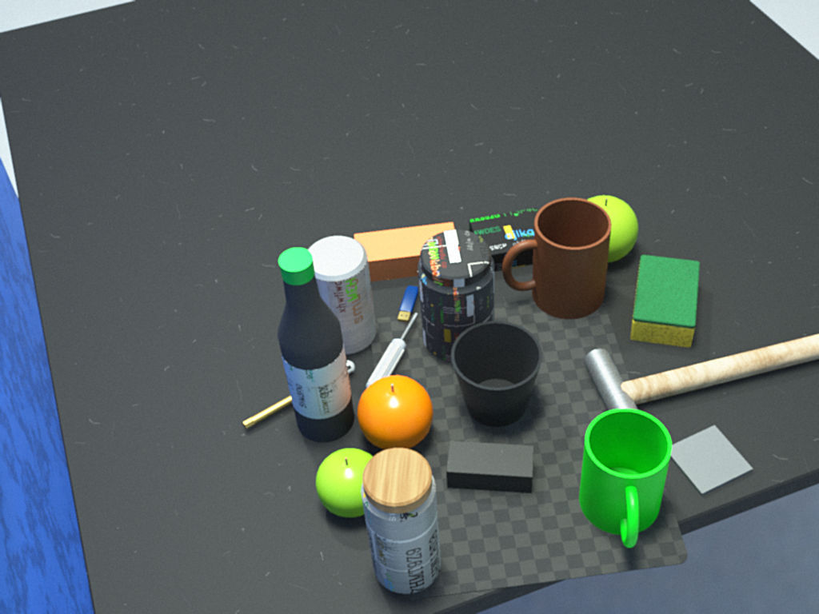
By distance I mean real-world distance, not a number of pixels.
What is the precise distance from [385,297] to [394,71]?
0.446 metres

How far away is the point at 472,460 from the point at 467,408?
0.083 meters

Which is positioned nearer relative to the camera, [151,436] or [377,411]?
[377,411]

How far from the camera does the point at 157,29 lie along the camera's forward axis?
1.636 m

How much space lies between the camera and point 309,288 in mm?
947

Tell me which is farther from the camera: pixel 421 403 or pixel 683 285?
pixel 683 285

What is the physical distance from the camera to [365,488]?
86.8cm

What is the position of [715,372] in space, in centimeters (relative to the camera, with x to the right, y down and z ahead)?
(31.2, 6.6, 108.6)

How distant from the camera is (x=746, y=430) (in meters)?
1.064

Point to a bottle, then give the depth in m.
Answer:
[313,353], 0.983 m

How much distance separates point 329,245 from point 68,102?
62.1 centimetres

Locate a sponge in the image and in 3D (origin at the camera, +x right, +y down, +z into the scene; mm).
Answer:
[665, 301], at (274, -6, 1140)

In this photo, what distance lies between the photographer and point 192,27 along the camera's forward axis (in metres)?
1.635

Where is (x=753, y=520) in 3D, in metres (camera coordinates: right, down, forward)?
(0.558, 0.345, 1.727)

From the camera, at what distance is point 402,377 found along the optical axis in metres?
1.053

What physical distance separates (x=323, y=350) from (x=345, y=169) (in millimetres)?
452

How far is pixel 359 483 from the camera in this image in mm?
983

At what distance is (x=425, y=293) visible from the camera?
108.4 centimetres

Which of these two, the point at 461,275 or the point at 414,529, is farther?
the point at 461,275
